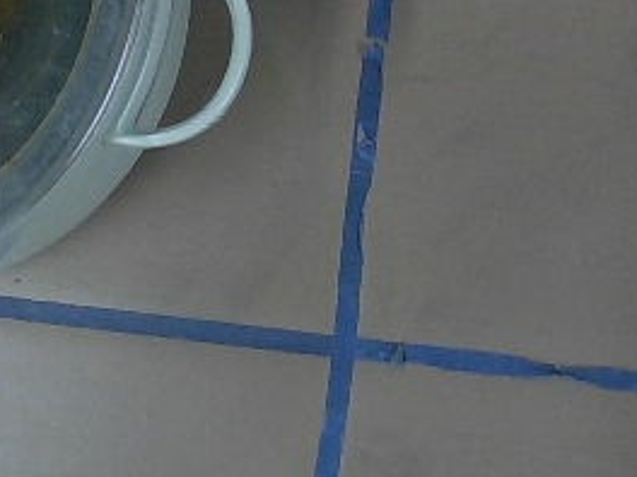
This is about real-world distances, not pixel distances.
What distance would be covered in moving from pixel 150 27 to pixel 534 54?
19.5cm

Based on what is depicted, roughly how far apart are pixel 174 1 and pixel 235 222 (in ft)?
0.440

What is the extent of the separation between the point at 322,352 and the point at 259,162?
8.7 cm

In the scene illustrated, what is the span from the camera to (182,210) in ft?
1.596

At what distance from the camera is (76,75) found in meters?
0.354

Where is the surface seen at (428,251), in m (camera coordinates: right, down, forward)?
(0.046, 0.006, 0.491)

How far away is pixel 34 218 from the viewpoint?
36.0 centimetres

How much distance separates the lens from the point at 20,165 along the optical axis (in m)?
0.355

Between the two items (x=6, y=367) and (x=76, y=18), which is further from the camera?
(x=6, y=367)

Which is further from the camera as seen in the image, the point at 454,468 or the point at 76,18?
the point at 454,468

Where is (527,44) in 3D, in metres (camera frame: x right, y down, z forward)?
(0.087, -0.082, 0.488)

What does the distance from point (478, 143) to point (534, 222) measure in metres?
0.041

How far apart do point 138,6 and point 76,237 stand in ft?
0.530

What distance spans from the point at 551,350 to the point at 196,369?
151 millimetres

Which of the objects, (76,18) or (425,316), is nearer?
(76,18)

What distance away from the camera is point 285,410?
49.3cm

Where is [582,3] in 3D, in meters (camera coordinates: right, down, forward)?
(0.110, -0.099, 0.488)

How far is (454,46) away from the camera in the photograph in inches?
19.17

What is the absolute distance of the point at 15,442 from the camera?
0.489 metres

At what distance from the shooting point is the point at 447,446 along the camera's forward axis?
49.6 cm

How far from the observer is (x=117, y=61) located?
35.1 cm
